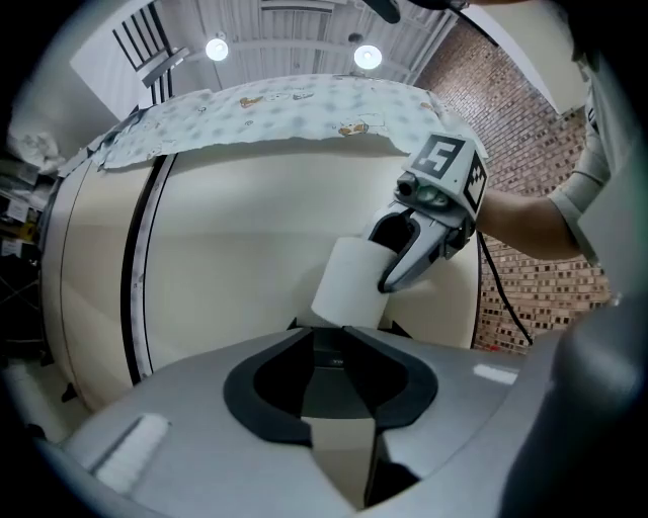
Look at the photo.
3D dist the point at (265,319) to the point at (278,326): 2.8 cm
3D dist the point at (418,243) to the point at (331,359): 16.0 cm
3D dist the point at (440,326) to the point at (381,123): 45.2 cm
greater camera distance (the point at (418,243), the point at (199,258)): the point at (199,258)
